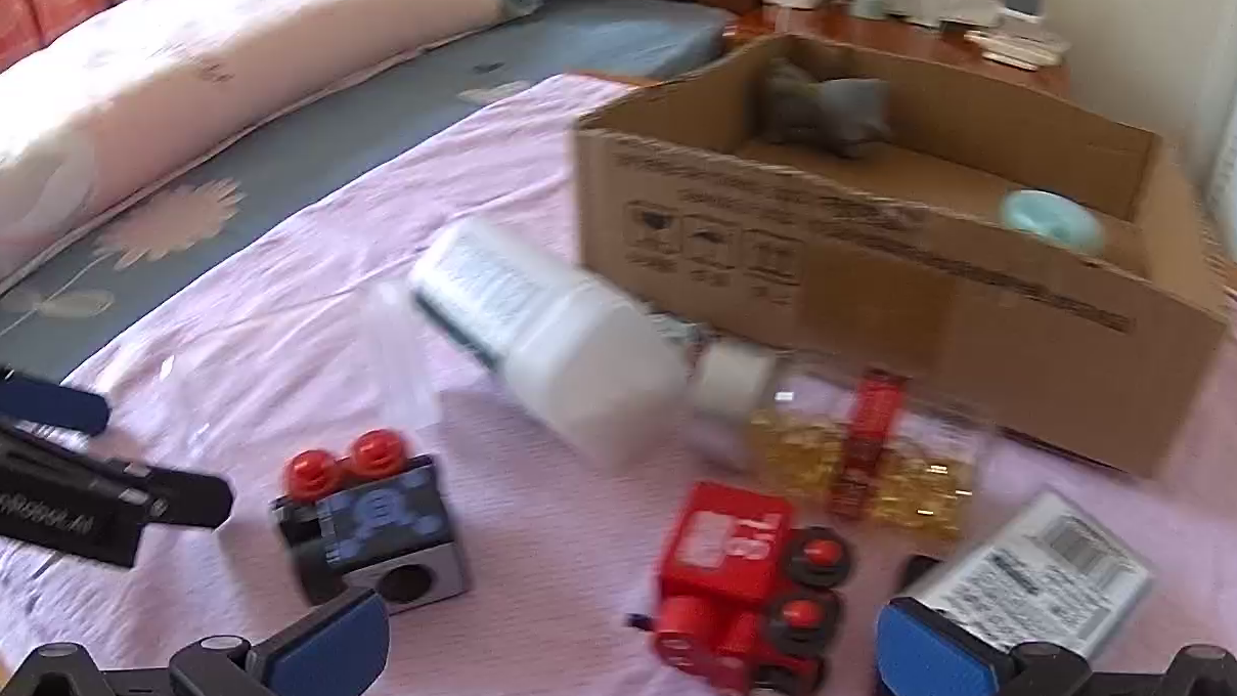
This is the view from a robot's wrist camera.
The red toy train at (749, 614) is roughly 48 millimetres across.
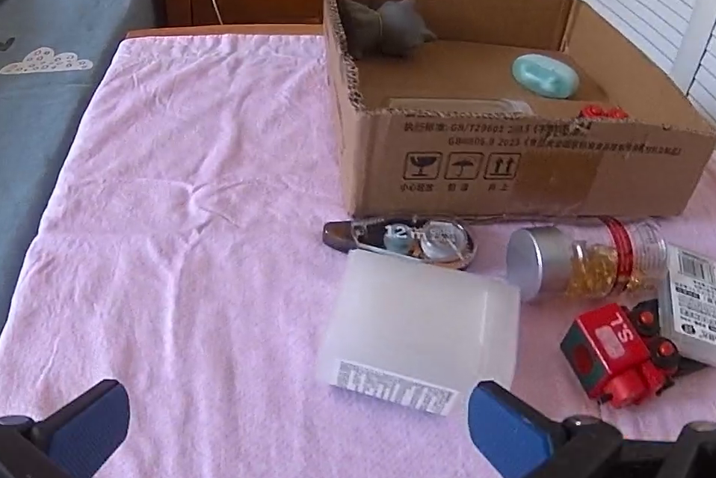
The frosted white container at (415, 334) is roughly 79 millimetres across.
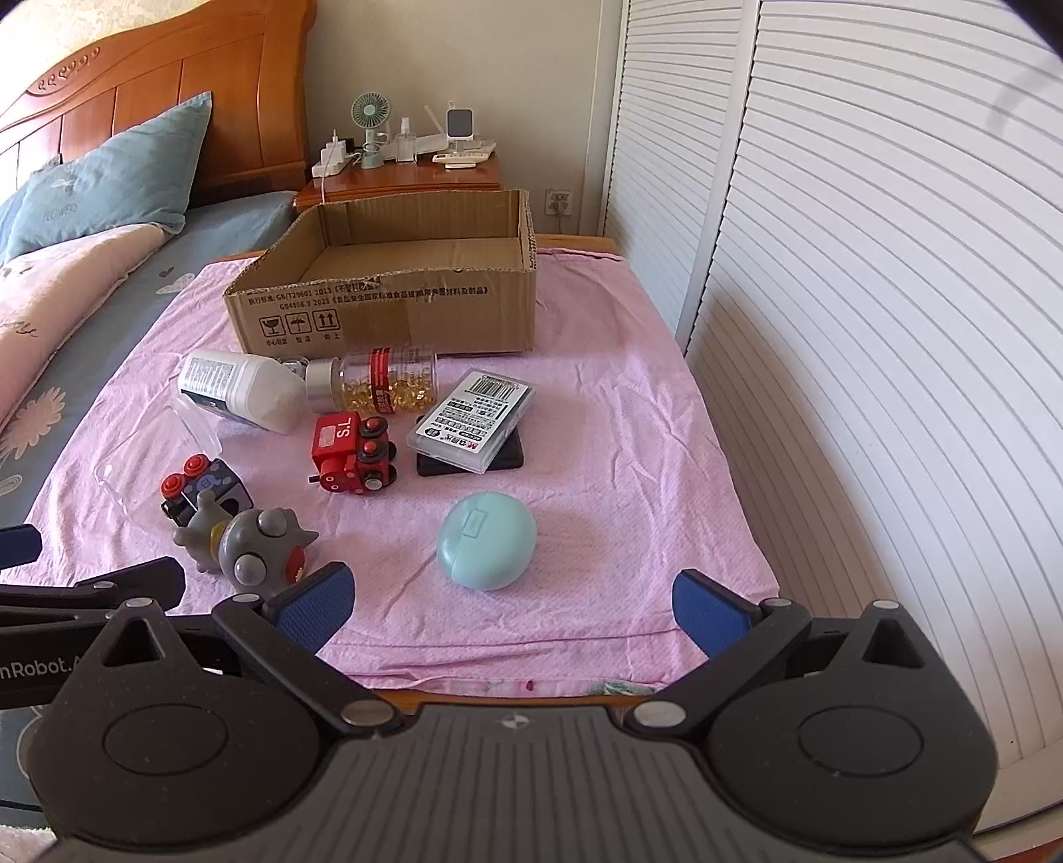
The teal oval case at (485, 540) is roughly 51 millimetres across.
